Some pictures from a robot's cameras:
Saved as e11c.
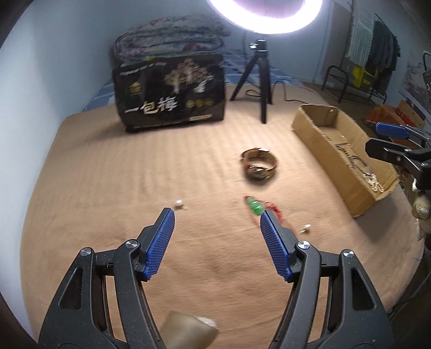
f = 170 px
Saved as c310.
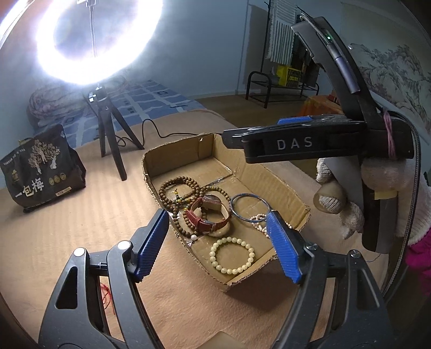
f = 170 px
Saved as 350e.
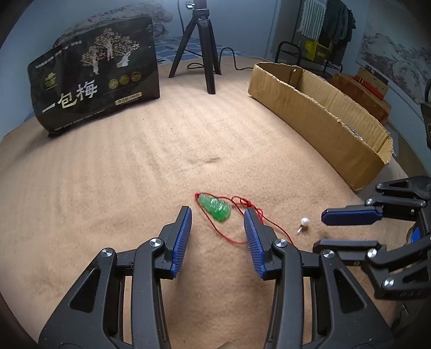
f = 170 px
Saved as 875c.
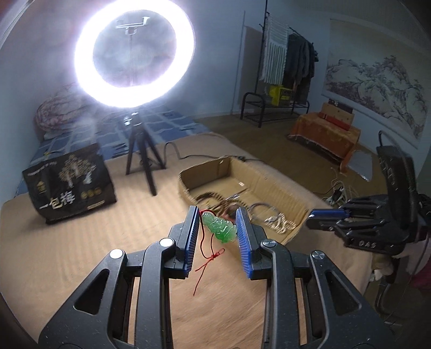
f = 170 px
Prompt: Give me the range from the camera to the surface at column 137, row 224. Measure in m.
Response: 0.310 m

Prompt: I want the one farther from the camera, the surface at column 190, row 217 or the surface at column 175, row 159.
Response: The surface at column 175, row 159

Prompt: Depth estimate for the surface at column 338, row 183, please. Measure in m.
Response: 1.038 m

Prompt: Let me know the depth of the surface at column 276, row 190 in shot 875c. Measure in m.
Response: 0.366 m

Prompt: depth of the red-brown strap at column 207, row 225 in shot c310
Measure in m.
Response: 0.221 m

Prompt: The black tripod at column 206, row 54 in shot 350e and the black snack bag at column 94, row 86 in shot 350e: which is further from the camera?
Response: The black tripod

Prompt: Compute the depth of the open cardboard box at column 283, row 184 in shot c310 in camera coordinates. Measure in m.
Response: 0.252 m

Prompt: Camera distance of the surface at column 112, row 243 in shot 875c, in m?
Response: 0.260 m

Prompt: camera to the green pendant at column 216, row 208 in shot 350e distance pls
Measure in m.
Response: 0.139 m

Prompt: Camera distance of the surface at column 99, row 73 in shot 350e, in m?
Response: 0.180 m

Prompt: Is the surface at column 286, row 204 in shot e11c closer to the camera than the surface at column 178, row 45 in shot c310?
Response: Yes

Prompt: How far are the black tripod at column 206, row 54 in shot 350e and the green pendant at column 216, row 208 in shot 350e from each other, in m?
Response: 0.276 m

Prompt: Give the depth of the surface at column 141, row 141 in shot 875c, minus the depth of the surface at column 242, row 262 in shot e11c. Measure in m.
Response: 0.186 m

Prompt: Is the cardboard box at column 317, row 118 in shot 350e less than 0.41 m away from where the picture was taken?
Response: Yes

